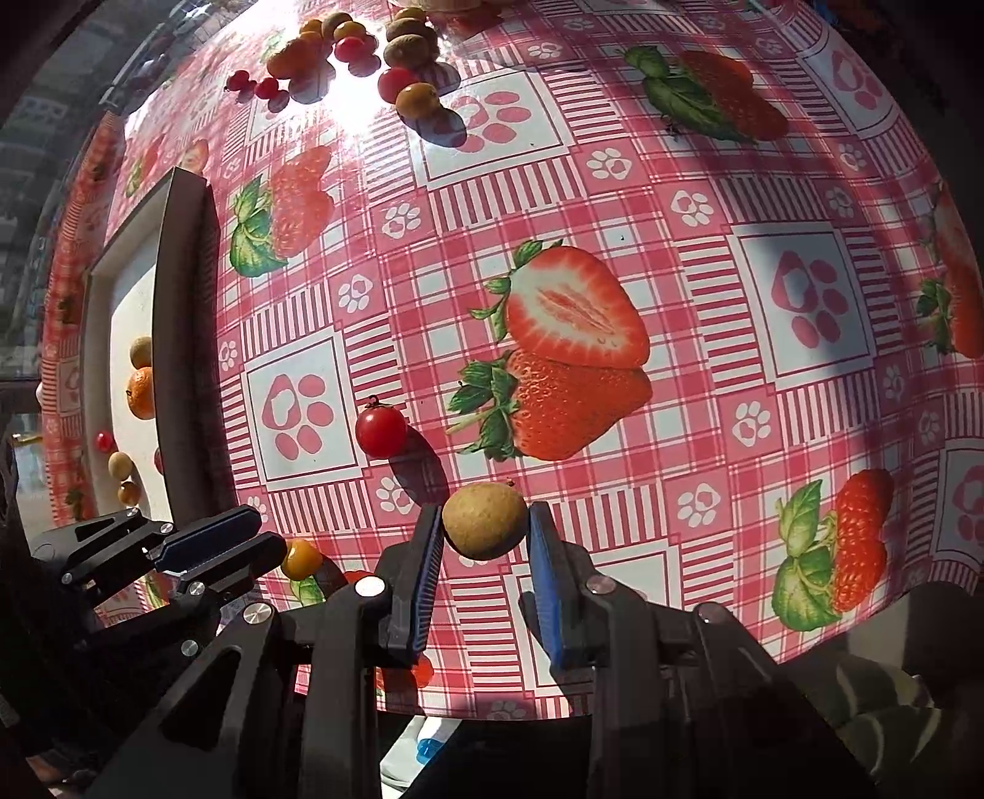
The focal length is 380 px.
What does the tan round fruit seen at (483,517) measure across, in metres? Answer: The tan round fruit seen at (483,517): about 0.025 m.
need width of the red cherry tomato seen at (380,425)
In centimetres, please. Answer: Something like 2.1 cm.
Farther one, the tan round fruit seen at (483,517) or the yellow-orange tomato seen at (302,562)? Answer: The yellow-orange tomato is farther.
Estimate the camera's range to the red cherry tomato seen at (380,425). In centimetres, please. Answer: Somewhere near 14.2 cm.
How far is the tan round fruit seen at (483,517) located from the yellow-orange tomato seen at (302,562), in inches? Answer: Roughly 4.4 in.
